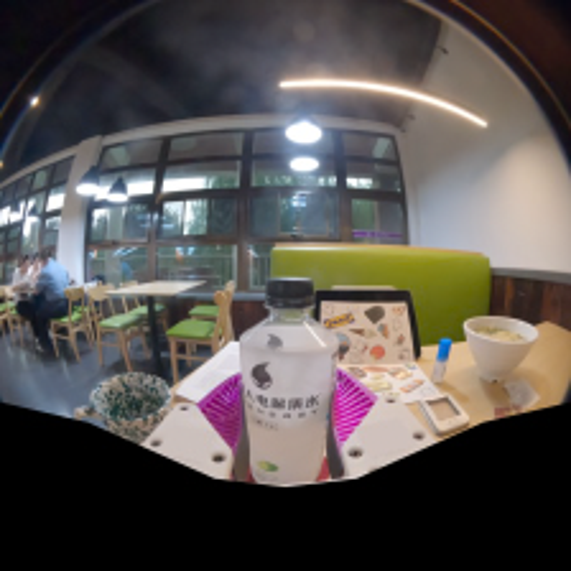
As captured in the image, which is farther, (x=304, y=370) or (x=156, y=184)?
(x=156, y=184)

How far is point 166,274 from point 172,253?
1.008 feet

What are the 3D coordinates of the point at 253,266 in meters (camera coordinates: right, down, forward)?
(-0.449, -0.241, 2.979)

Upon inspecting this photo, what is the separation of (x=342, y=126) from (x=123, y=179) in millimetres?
3480

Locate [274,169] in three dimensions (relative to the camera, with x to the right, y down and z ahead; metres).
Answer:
(-0.179, -1.592, 2.802)

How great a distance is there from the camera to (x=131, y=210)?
8.916 ft

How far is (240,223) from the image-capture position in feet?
9.49

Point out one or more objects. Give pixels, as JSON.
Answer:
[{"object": "table", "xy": [551, 363]}, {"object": "clear plastic water bottle", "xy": [284, 388]}]

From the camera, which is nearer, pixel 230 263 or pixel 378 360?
pixel 378 360

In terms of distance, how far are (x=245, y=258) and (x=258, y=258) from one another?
17.3cm

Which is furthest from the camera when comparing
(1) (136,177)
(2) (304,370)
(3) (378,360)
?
(1) (136,177)

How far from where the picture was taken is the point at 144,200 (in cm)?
272.4

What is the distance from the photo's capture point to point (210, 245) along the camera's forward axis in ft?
9.57

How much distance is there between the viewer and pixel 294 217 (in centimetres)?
290.3

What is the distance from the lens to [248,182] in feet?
9.21

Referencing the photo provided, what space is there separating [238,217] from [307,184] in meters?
1.04

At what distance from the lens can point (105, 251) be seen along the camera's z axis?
268.1 centimetres

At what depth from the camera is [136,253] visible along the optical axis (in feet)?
9.21
